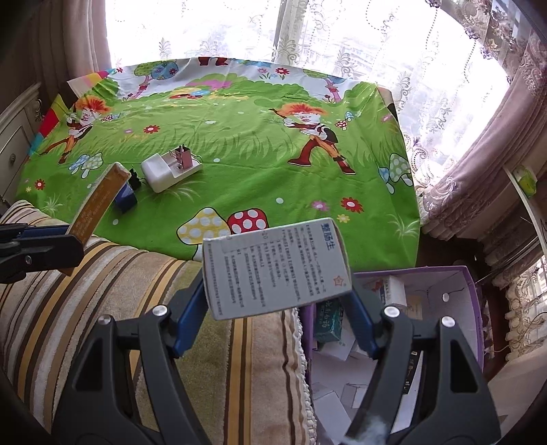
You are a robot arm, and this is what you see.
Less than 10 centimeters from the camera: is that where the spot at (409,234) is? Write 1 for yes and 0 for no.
0
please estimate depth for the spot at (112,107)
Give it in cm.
41.5 centimeters.
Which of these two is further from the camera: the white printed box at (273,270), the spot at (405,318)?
The white printed box at (273,270).
